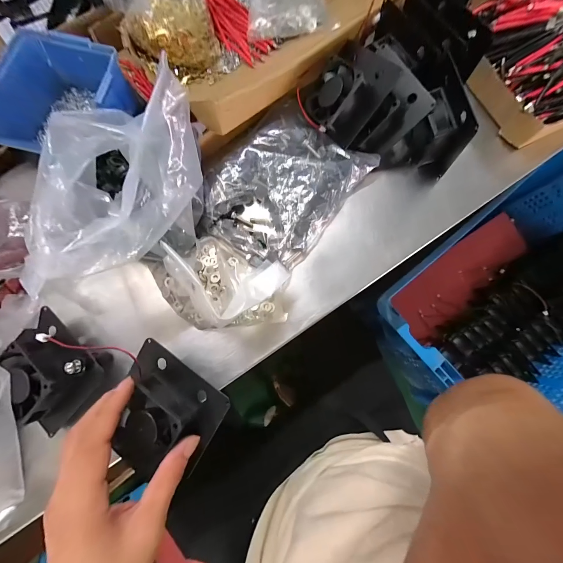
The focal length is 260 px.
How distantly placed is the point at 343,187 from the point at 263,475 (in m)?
0.613

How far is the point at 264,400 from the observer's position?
0.921 metres

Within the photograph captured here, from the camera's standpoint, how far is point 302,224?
1.044ft

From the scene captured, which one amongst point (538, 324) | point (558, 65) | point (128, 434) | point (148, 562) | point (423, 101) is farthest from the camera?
point (538, 324)

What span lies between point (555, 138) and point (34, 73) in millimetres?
649

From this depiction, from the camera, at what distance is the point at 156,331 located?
0.297 m

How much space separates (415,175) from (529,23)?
261 millimetres

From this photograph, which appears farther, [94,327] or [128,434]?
[94,327]

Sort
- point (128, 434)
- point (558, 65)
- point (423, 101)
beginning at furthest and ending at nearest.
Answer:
point (558, 65)
point (423, 101)
point (128, 434)

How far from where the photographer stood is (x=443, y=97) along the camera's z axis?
0.291 metres

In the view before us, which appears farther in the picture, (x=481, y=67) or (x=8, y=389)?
(x=481, y=67)

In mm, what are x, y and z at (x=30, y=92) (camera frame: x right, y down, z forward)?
(-311, -234, 328)

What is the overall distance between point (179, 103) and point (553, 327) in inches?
32.82

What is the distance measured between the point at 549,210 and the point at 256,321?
2.690ft

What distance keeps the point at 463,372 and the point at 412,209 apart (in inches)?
18.33

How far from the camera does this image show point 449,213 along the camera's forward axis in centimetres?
33.4

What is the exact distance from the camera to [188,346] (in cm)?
29.8

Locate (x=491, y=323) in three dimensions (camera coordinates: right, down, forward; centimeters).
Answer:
(47.9, 9.6, 60.1)

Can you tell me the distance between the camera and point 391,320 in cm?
47.2

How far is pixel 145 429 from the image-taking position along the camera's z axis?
21.9 centimetres

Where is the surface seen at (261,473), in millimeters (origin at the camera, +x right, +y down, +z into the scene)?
(-45, 424, 583)

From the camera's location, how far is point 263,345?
297 millimetres

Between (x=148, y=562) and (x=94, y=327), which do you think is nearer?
(x=148, y=562)
